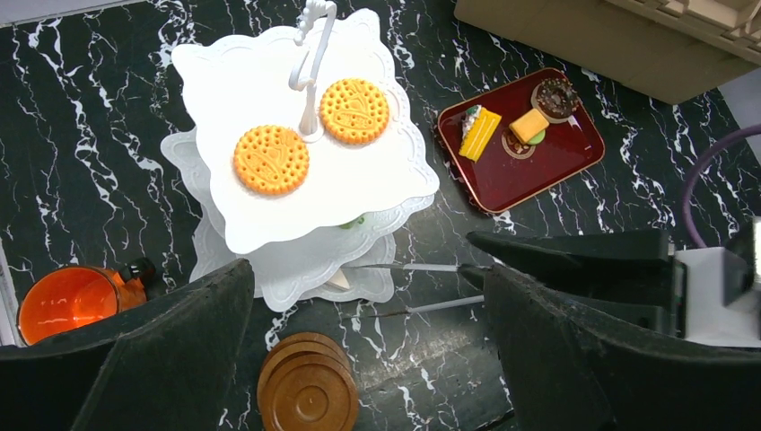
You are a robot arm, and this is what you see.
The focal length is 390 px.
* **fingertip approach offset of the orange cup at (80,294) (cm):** 12.9
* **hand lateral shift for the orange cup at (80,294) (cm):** left 32.7
